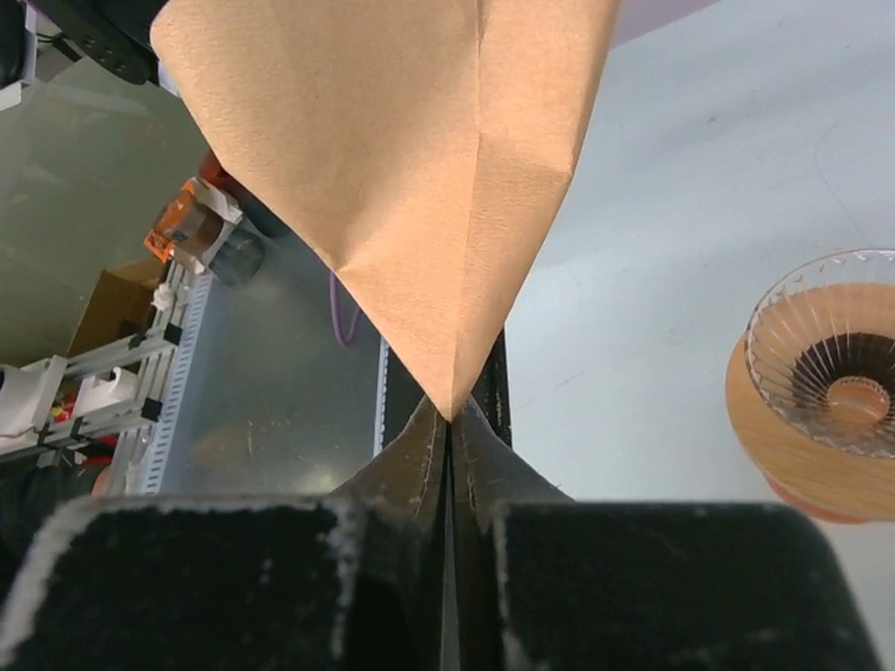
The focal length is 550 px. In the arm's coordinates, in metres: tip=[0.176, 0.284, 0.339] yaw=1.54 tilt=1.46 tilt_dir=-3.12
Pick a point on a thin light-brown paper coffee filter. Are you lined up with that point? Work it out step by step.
Thin light-brown paper coffee filter: at (409, 132)
Where the gripper would land, going straight down: (449, 400)
Offset right in the picture ≈ 0.017 m (measured in the arm's xy plane; from this camera angle, the point appears left of the landing spot)
Offset up in the picture ≈ 0.040 m
Picture right, in the arm's axes = (cos(yaw), sin(yaw)) = (cos(1.54), sin(1.54)) = (0.031, 1.000)
Picture up, in the arm's axes = (-sin(yaw), cos(yaw)) = (-1.000, 0.031)
Move = offset right × picture right + offset up × picture up = 0.017 × (0.031, 1.000) + 0.040 × (-1.000, 0.031) = (-0.039, 0.018) m
New position = tip + move = (0.176, 0.284) + (-0.039, 0.018) = (0.137, 0.302) m
Length of the move = √((-0.039)² + 0.018²) = 0.043 m
Lined up (within 0.02 m)? 0.043 ≥ 0.02, so no
